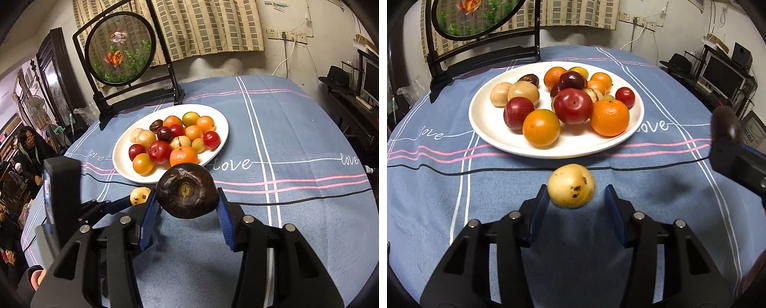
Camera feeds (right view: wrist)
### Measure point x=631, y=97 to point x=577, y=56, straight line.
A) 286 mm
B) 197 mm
A

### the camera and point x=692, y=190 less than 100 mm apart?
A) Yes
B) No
B

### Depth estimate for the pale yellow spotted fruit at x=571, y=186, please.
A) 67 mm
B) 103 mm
B

